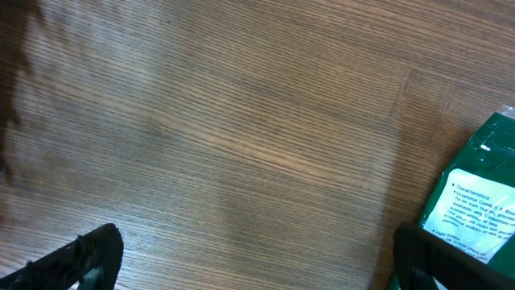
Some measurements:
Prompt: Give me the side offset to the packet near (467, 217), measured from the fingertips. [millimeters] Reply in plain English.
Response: Seen from the wrist camera, the packet near (467, 217) is offset from the fingertips by 150 mm right.

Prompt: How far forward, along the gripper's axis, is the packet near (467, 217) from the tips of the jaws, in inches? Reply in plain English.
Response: Looking down the gripper's axis, the fingertips are behind the packet near (467, 217) by 2.8 in.

